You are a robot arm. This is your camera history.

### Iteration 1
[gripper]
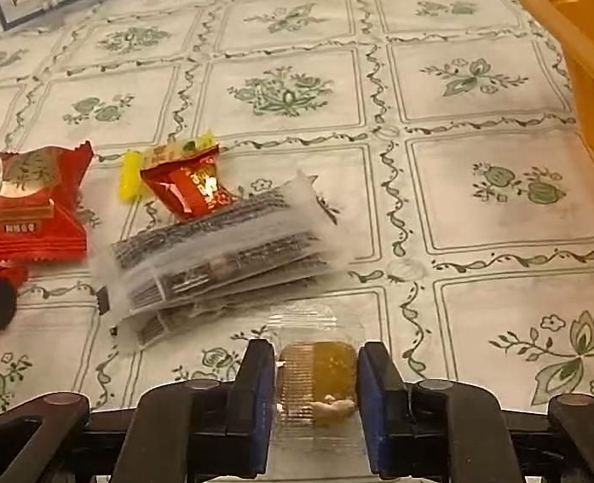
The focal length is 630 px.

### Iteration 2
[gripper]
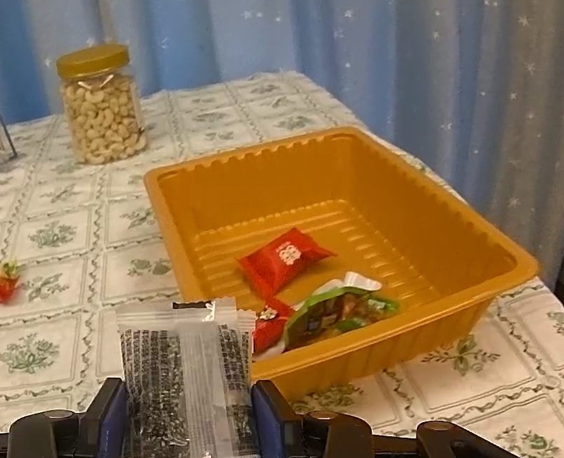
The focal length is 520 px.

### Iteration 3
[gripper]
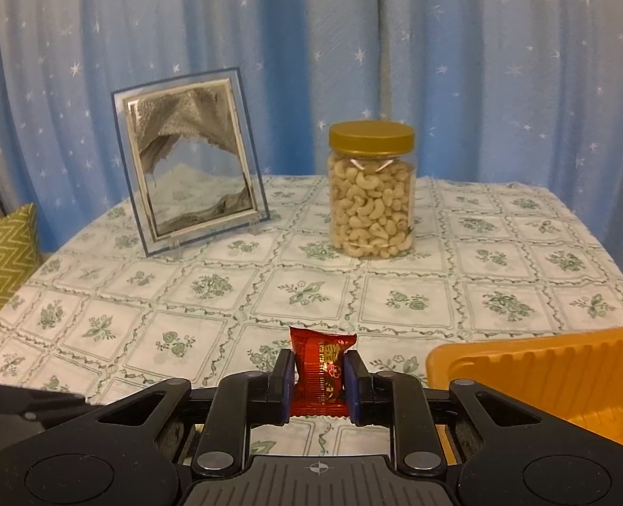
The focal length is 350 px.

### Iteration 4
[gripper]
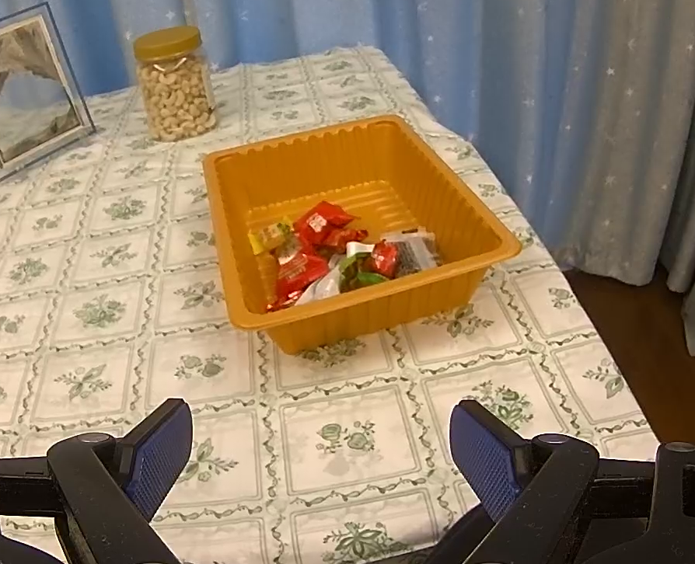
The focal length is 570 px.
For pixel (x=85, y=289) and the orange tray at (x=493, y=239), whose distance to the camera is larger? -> Pixel (x=85, y=289).
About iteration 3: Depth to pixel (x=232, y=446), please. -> 2.3 in.
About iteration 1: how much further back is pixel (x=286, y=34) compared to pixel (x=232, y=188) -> 3.8 in.
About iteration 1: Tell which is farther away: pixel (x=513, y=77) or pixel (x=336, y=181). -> Pixel (x=513, y=77).
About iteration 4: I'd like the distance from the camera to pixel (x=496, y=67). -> 43.9 in.
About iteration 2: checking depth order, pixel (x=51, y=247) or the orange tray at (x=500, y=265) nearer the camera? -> The orange tray at (x=500, y=265).
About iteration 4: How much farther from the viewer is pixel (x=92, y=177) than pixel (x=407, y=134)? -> 4.7 in.
